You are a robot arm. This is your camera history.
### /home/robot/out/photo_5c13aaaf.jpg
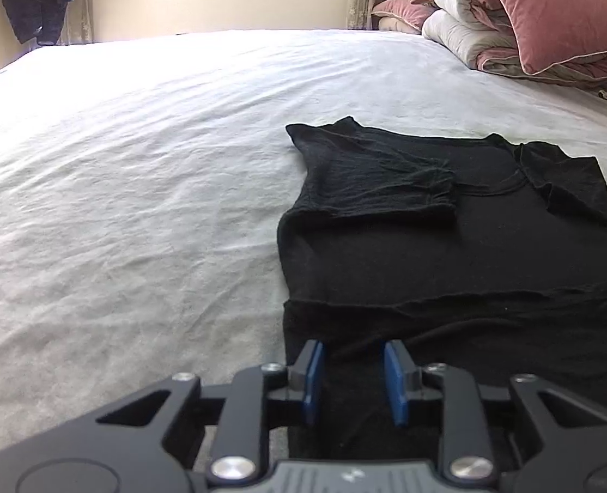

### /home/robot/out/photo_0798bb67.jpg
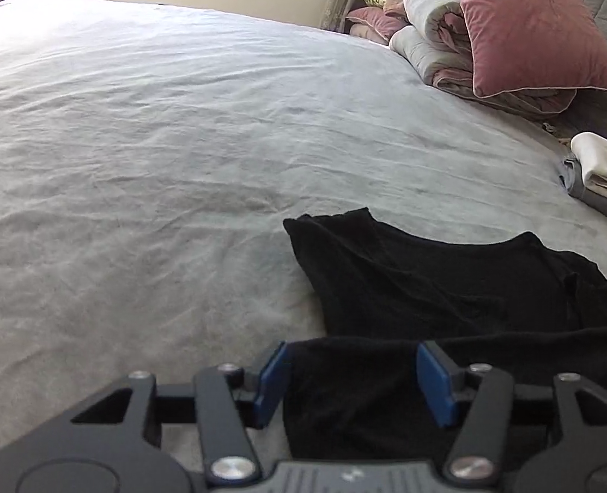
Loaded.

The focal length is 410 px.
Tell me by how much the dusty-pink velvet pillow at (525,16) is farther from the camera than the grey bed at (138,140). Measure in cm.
39.4 cm
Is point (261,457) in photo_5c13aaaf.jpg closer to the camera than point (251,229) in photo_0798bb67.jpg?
yes
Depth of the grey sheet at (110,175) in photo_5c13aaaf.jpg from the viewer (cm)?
35.0 cm
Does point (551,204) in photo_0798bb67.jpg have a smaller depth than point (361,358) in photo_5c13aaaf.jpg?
no
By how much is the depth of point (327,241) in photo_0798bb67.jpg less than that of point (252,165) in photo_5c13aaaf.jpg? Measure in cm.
10.7 cm
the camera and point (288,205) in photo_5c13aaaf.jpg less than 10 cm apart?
no
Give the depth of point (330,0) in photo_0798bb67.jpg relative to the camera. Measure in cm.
205.0 cm
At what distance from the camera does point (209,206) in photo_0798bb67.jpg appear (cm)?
29.1 cm
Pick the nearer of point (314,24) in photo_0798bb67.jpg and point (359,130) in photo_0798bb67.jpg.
point (359,130) in photo_0798bb67.jpg
